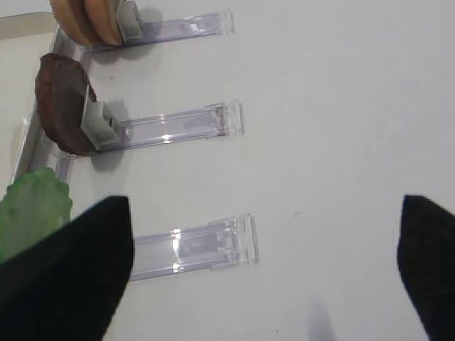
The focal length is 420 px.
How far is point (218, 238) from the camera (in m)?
0.34
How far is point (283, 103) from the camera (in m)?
0.41
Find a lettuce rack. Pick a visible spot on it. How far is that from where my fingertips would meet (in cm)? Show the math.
Where the fingertips would meet: pixel (265, 221), depth ~ 12.2 cm
Lettuce rack: pixel (195, 244), depth ~ 33.8 cm
Ahead = object depth - fingertip depth = 33.8 - 12.2 = 21.6 cm
Right of the fingertips ~ -5.6 cm
Down from the fingertips ~ 6.2 cm
Straight-line distance = sqrt(ahead**2 + right**2 + down**2) = sqrt(21.6**2 + (-5.6)**2 + 6.2**2) = 23.2 cm
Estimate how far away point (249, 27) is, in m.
0.49
